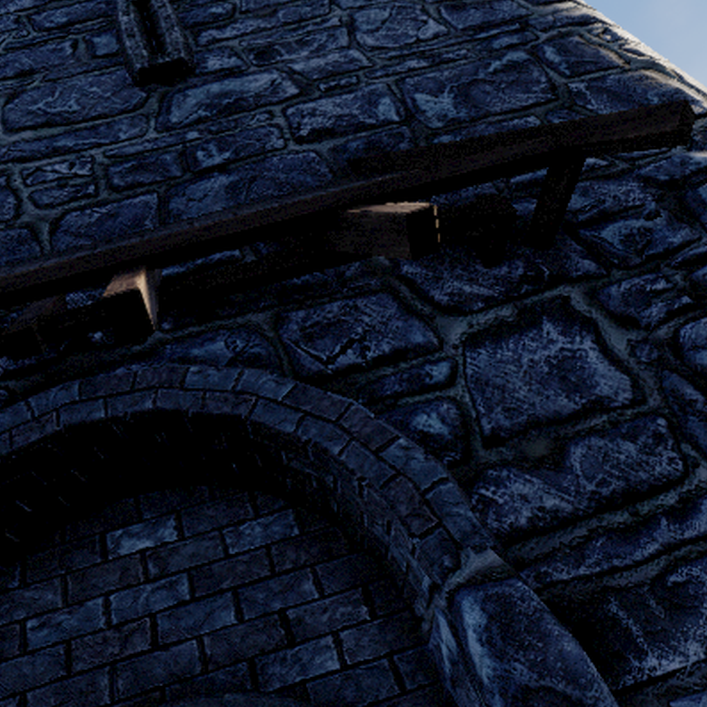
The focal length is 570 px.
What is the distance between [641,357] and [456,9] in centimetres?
394

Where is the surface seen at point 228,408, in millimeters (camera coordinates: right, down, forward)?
(-635, 278, 2787)

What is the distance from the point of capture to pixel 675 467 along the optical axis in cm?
273

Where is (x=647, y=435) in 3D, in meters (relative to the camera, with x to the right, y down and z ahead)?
(1.35, 0.39, 2.83)

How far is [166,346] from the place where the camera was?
10.3 feet

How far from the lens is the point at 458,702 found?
2617mm

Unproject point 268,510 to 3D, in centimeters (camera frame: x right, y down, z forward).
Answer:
(-54, 97, 345)

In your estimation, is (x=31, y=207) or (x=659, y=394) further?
(x=31, y=207)

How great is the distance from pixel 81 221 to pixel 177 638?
2.75 meters

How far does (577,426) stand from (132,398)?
2.20m

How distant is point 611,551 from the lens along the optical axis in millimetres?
2499

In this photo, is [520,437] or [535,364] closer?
[520,437]

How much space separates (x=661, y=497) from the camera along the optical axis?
104 inches

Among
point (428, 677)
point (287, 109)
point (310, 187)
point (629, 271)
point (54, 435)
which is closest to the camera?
point (54, 435)

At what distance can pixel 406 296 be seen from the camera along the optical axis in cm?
335

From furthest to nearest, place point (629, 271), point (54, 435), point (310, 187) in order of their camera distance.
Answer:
point (310, 187)
point (629, 271)
point (54, 435)

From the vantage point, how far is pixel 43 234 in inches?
145

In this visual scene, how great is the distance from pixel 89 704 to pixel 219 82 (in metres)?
4.58

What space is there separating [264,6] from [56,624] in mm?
5624

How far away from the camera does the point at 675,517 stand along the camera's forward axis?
2595 millimetres

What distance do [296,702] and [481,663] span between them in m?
1.13

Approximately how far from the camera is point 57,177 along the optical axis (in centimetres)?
406

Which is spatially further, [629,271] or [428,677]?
[629,271]
